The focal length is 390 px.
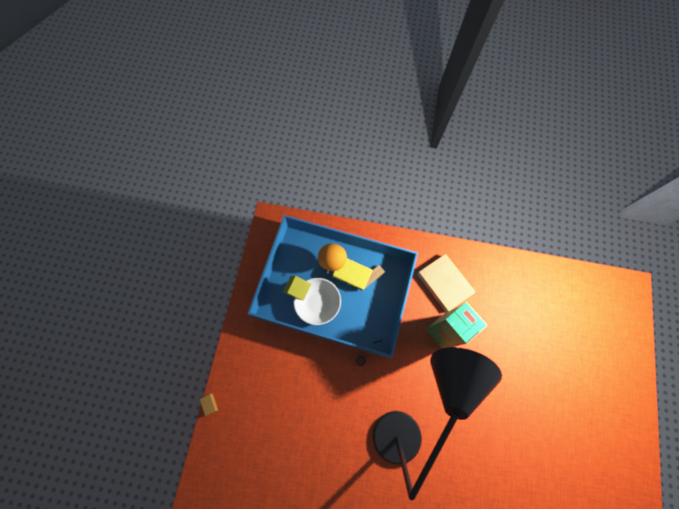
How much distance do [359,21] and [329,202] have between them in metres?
1.31

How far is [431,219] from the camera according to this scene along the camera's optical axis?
213.8 centimetres

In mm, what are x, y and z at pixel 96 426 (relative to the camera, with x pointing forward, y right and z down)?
(1804, -1129, 798)

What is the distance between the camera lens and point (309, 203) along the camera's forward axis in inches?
84.85

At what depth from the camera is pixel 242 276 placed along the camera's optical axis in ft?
3.77

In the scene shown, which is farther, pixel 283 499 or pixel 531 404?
pixel 531 404

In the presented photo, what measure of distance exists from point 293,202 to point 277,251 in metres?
1.05

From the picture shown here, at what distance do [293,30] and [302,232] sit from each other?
1.93 metres

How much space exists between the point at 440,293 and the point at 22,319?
6.769 feet

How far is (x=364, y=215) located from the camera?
213.8 cm

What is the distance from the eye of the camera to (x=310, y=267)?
45.51 inches

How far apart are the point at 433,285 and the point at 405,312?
0.369ft

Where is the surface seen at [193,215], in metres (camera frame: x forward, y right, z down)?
(2.122, -0.800, -0.211)

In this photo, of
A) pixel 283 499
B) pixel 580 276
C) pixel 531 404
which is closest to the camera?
pixel 283 499

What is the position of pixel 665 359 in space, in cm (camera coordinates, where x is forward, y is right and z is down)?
(193.3, 162.4, 52.1)

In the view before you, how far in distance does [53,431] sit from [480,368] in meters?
2.03

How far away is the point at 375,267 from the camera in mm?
1159

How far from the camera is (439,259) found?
1.14 m

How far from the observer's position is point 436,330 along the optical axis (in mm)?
1025

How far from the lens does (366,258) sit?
3.829 feet

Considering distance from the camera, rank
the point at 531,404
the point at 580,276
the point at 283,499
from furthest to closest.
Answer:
the point at 580,276 → the point at 531,404 → the point at 283,499

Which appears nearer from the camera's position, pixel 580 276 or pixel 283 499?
pixel 283 499
